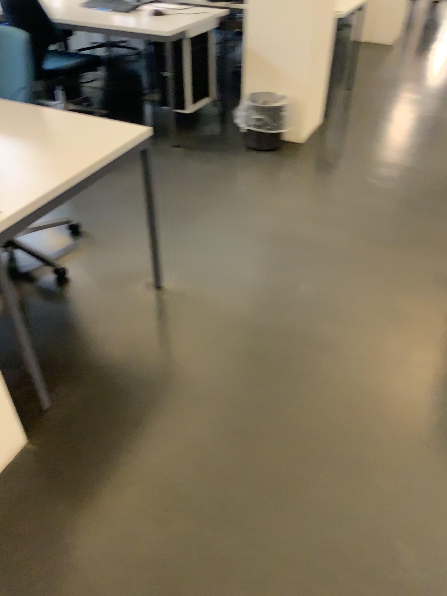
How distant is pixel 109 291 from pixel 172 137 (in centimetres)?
183

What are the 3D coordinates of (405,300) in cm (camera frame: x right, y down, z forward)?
(82, 4, 222)

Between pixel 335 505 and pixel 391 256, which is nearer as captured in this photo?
pixel 335 505

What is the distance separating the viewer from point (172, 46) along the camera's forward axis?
3.36m

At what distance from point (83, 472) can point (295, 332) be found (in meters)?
0.97

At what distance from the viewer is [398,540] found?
1.40 meters

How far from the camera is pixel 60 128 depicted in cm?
186

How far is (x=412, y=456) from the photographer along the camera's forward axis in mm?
1601

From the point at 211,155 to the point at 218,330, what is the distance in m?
1.74

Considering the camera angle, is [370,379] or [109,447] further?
[370,379]

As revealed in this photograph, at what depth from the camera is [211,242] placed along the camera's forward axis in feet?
8.46

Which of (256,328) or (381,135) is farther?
(381,135)

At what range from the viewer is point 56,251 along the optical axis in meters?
2.47

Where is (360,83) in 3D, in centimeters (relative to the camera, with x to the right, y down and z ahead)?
(131, -196, 469)

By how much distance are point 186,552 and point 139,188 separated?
7.22ft

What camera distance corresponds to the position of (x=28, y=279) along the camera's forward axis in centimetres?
231

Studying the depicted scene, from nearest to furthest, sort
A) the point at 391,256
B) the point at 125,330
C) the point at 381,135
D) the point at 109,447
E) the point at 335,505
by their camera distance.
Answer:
the point at 335,505
the point at 109,447
the point at 125,330
the point at 391,256
the point at 381,135

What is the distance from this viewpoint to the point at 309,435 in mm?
1664

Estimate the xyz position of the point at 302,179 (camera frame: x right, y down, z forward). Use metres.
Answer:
(0.51, -0.71, 3.14)

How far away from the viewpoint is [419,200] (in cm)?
295

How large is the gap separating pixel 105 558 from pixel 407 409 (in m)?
1.09

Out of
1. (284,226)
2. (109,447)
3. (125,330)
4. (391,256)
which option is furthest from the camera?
(284,226)

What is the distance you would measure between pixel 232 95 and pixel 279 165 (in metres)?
1.13
